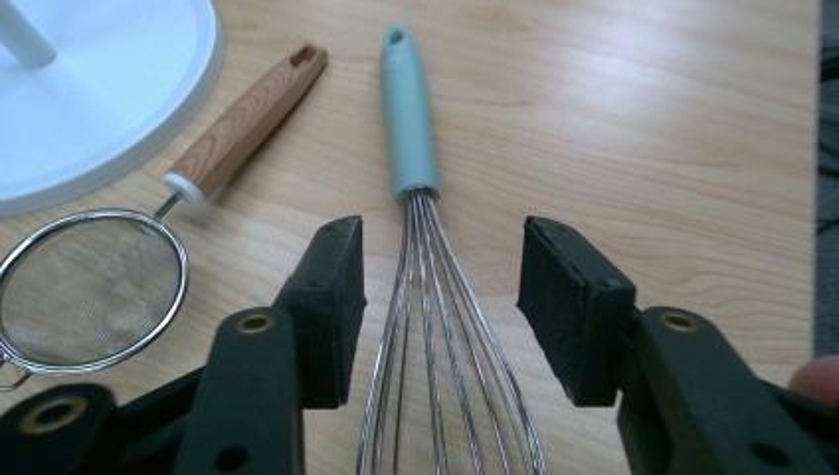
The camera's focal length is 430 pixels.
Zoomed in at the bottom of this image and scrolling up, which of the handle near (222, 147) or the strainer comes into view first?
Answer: The strainer
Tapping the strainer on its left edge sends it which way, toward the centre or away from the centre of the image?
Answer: Toward the centre
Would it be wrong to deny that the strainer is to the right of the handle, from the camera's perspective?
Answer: No
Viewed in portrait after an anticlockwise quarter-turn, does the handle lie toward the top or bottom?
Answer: Bottom
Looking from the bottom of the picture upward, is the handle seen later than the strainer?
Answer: Yes
